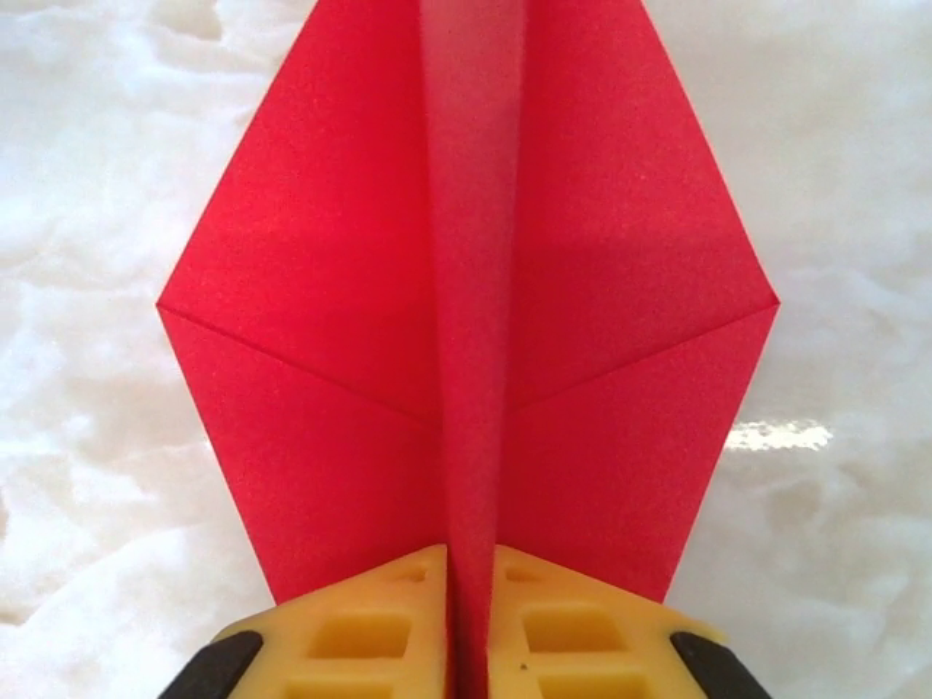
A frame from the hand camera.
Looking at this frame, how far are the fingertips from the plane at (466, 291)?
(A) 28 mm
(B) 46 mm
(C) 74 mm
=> (B) 46 mm
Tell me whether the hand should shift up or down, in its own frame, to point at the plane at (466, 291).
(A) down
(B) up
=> (B) up
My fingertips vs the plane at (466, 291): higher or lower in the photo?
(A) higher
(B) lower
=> (B) lower
